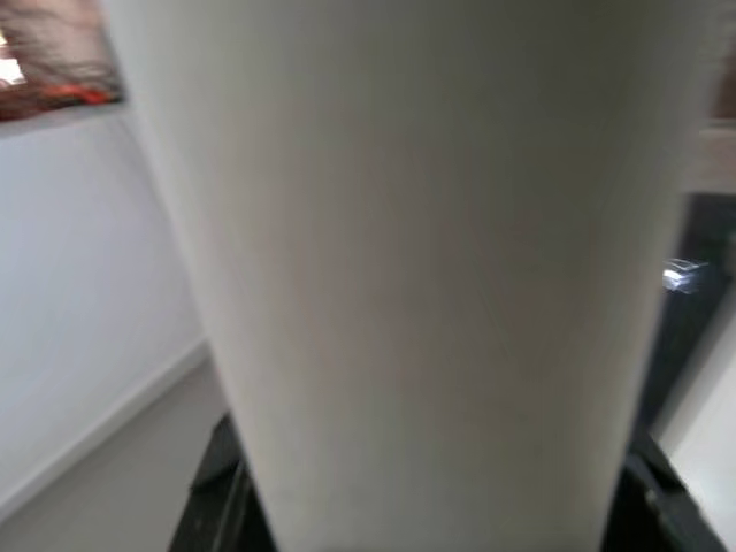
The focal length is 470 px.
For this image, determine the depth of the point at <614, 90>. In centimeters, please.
4.1
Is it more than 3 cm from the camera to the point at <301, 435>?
yes
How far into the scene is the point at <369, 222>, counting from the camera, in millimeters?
47
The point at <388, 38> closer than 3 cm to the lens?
no
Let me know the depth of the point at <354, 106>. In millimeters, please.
43
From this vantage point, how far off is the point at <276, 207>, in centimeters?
4.9
